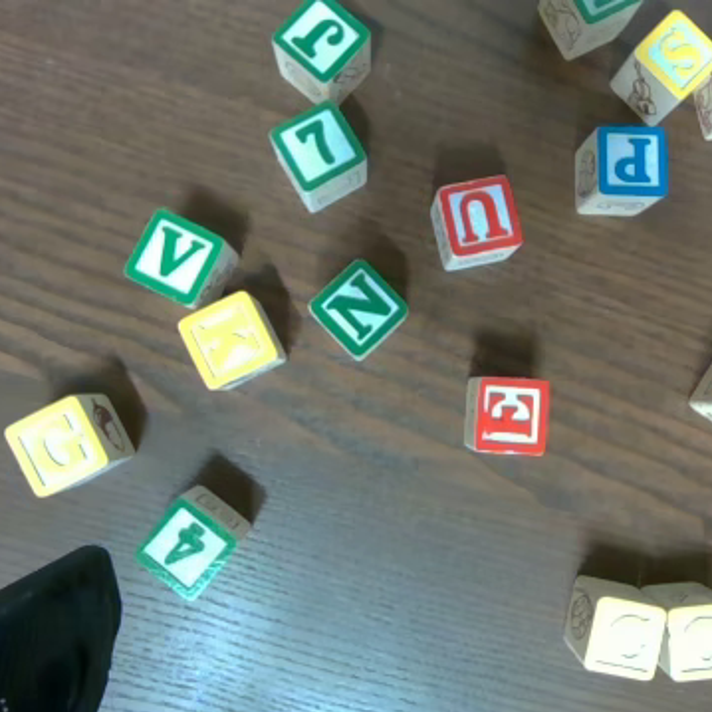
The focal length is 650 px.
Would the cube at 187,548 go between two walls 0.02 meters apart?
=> no
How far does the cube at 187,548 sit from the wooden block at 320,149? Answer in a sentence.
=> I'd say 0.164 meters.
